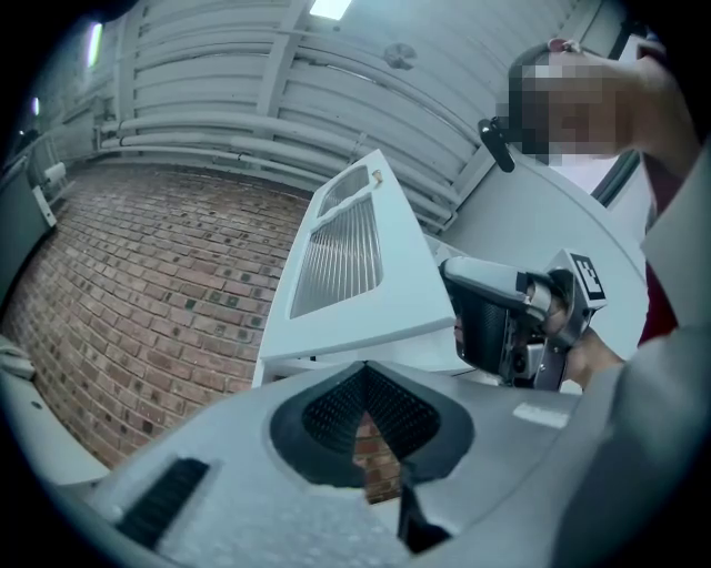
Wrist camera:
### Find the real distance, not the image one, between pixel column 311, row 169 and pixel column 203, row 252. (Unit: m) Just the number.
0.938

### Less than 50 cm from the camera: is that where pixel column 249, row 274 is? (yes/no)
no

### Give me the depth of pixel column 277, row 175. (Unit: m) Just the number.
1.159

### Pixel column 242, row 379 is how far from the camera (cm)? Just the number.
44.1

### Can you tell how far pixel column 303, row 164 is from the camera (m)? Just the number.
1.064

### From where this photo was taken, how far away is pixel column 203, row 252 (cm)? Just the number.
60.8

